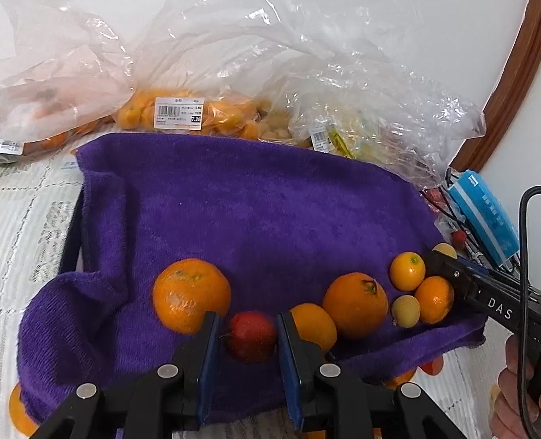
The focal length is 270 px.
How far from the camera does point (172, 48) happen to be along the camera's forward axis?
162mm

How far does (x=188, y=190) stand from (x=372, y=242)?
176mm

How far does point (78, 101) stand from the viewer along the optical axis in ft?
0.517

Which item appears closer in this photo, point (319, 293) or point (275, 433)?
point (275, 433)

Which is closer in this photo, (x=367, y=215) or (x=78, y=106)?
(x=78, y=106)

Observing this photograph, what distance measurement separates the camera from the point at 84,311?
0.350 ft

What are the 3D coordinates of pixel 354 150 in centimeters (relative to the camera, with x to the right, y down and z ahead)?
(9.7, -8.0, 29.5)

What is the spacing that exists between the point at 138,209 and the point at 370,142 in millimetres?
252

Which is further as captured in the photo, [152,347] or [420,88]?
[420,88]

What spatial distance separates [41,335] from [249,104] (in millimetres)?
293

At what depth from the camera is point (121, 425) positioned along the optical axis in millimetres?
52

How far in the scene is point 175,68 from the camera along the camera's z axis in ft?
0.696

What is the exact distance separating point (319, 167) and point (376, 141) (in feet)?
0.276

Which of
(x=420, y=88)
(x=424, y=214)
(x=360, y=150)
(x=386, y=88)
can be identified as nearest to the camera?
(x=420, y=88)

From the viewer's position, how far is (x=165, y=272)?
0.433 feet

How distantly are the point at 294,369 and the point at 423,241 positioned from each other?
0.796 ft

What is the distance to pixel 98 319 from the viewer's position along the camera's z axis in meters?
0.116

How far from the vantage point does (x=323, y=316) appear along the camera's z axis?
0.143 metres

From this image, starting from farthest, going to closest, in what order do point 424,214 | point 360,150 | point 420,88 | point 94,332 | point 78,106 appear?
point 360,150
point 424,214
point 420,88
point 78,106
point 94,332

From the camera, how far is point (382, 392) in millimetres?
67

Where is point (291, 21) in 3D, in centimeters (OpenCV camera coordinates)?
(1.4, -10.6, 11.6)

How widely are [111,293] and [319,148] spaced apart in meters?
0.252

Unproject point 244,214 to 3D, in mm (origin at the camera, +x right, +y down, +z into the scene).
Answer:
(-21, -4, 219)
